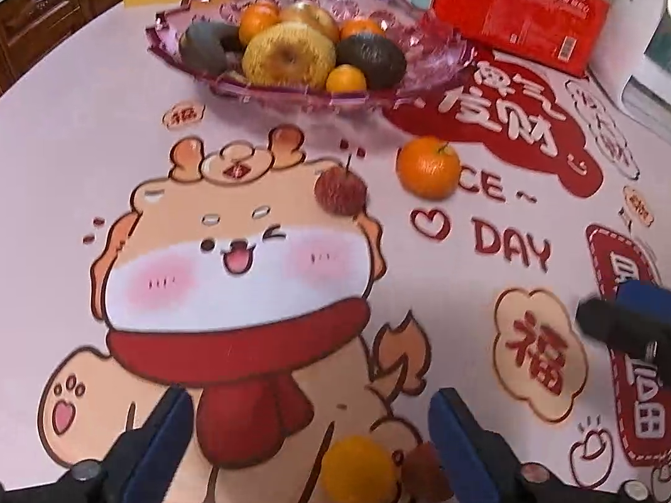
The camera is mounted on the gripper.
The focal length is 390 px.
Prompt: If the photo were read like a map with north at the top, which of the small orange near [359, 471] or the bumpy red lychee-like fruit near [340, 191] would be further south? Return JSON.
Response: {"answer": "the small orange"}

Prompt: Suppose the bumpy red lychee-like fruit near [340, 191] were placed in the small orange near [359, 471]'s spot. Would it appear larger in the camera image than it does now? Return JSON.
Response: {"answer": "yes"}

